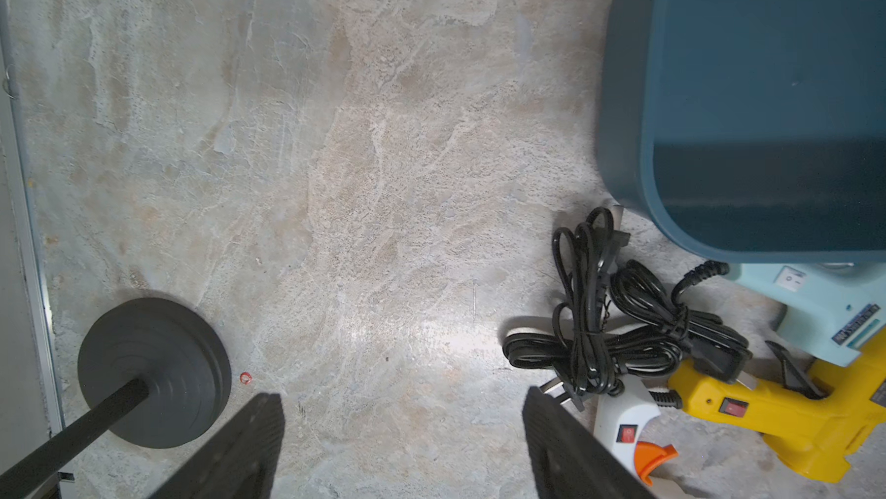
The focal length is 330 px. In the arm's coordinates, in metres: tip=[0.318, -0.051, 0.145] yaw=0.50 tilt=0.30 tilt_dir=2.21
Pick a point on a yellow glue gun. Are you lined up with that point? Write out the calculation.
Yellow glue gun: at (774, 411)
Spot straight below the gripper: (413, 259)
Offset right in the picture ≈ 0.231 m
Offset up in the picture ≈ -0.084 m
Picture right, in the arm's axes = (cos(yaw), sin(yaw)) = (cos(0.50), sin(0.50)) = (0.878, 0.479)
Picture up, in the arm's axes = (-sin(yaw), cos(yaw)) = (-0.479, 0.878)
Move = offset right × picture right + offset up × picture up = 0.231 × (0.878, 0.479) + (-0.084) × (-0.479, 0.878) = (0.243, 0.037) m
Target = tip + move = (0.318, -0.051) + (0.243, 0.037) = (0.561, -0.014) m
Distance to move = √(0.243² + 0.037²) = 0.246 m
Lined up (within 0.02 m)? 0.246 ≥ 0.02, so no
